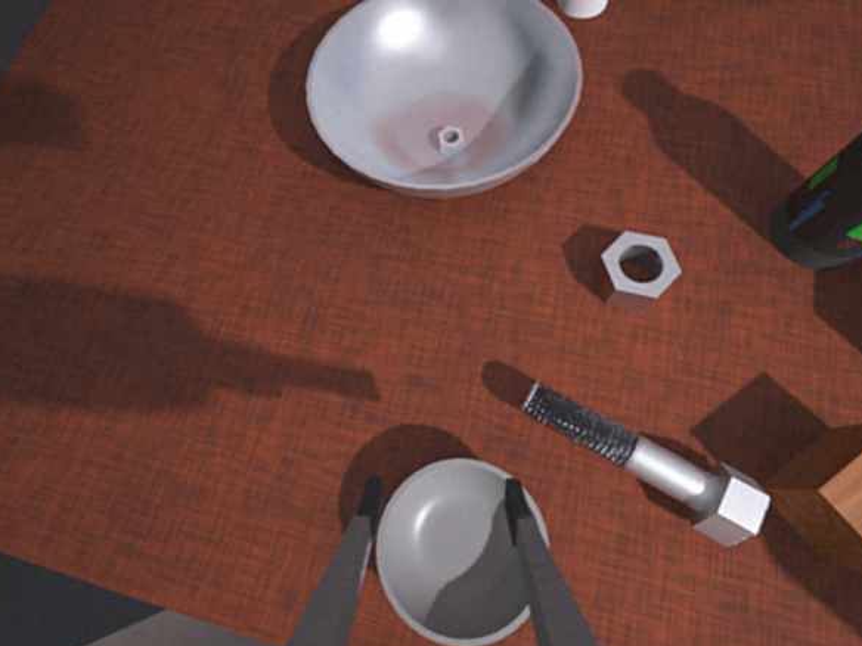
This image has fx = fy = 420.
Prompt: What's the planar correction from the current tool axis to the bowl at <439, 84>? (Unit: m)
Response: Left by 0.01 metres, then up by 0.20 metres

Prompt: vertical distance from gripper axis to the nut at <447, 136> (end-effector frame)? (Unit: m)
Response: Up by 0.16 metres

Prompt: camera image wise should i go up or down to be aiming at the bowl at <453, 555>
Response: Down

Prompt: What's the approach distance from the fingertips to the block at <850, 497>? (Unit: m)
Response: 0.02 metres

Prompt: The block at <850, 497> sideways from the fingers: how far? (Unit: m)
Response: Right by 0.18 metres

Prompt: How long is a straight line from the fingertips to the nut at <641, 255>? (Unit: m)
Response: 0.19 metres

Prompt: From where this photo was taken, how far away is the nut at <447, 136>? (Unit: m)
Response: 0.29 metres

